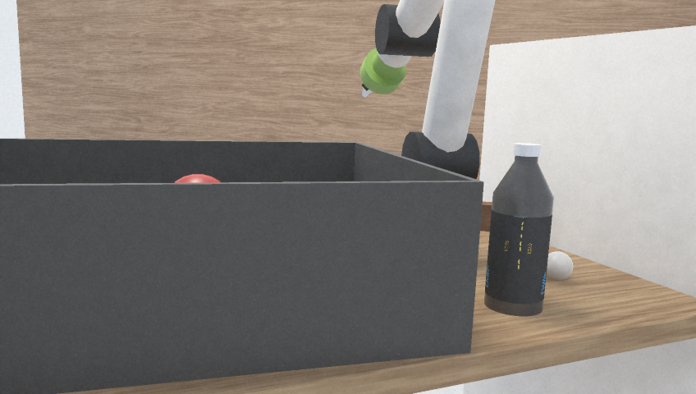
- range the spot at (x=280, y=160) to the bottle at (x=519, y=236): 0.39 m
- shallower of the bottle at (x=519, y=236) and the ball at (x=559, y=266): The bottle
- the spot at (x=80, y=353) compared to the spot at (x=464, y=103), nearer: The spot at (x=80, y=353)
